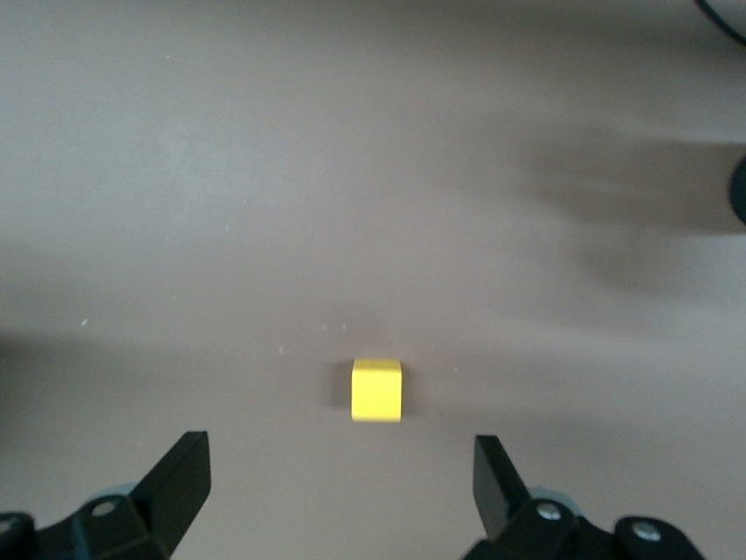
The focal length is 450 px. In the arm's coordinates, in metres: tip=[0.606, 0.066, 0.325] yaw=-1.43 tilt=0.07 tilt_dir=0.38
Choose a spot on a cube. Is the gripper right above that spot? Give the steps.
Cube: pixel (377, 389)
Where the gripper would land: (368, 322)
Error right in the picture ~ 0.009 m
Error up in the picture ~ -0.060 m
Picture right, in the arm's axes = (cos(yaw), sin(yaw)) = (cos(-1.43), sin(-1.43)) = (0.140, -0.990)
Picture up, in the arm's axes = (-sin(yaw), cos(yaw)) = (0.990, 0.140)
Move = error right * picture right + error up * picture up = 0.009 * (0.140, -0.990) + (-0.060) * (0.990, 0.140) = (-0.058, -0.017) m
Goal = tip + move = (0.606, 0.066) + (-0.058, -0.017) = (0.548, 0.049) m
Distance to move = sqrt((-0.058)**2 + (-0.017)**2) = 0.060 m
Lined up (within 0.02 m)? 0.060 >= 0.02, so no
